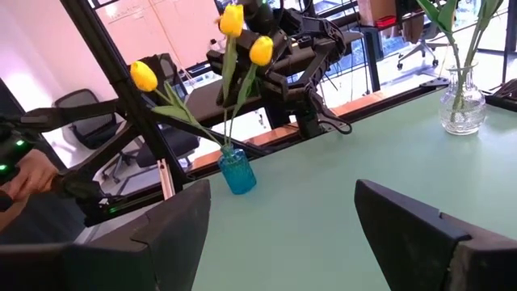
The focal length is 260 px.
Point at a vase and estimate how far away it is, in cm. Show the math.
Position in the image: (237, 171)
Edge pixels: (226, 146), (246, 192)
Span in pixels = sqrt((246 - 226)^2 + (192 - 146)^2) = 50 px
Real span: about 10.7 cm
Distance from the camera = focal length * real span / span in pixels = 260 * 10.7 / 50 = 55.6 cm
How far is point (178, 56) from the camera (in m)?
2.762
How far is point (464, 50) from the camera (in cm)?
44.6
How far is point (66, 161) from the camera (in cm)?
272.0
